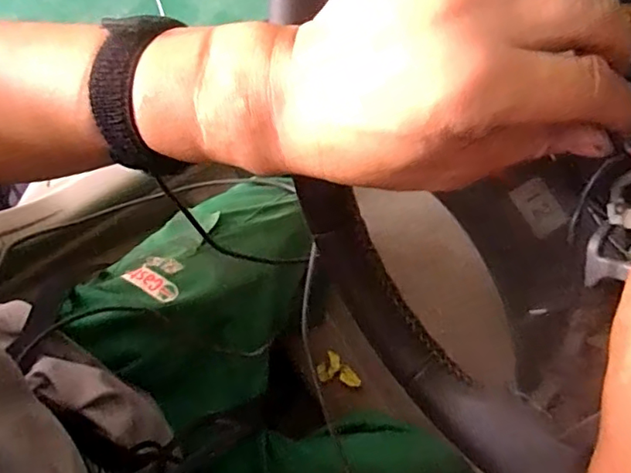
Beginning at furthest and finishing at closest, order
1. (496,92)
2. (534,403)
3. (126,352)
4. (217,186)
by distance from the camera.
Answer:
(217,186) > (126,352) > (534,403) > (496,92)

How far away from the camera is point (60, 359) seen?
0.510 m

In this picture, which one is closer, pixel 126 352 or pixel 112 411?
pixel 112 411

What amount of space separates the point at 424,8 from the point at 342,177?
71 millimetres

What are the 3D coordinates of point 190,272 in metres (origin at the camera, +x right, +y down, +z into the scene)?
(-0.132, 0.038, 0.583)

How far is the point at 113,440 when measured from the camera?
18.75 inches

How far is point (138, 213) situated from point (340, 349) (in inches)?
13.27

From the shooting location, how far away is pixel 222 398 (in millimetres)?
580

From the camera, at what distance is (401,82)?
0.184 meters

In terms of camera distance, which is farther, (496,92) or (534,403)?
(534,403)

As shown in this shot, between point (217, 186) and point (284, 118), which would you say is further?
point (217, 186)

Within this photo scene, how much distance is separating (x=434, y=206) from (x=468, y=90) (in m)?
0.661

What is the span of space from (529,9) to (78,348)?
506mm

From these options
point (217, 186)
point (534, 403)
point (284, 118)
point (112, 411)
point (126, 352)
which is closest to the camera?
point (284, 118)

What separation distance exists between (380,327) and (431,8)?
20.0cm

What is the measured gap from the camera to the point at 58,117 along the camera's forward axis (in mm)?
245

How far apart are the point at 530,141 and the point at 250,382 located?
453 mm

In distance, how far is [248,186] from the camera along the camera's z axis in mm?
688

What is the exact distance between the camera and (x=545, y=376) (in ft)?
0.931

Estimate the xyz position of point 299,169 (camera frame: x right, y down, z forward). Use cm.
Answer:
(-0.7, -2.7, 22.6)

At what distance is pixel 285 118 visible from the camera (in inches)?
8.44

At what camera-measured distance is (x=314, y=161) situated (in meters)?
0.219

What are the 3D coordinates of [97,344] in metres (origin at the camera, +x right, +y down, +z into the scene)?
(-0.217, 0.107, 0.547)
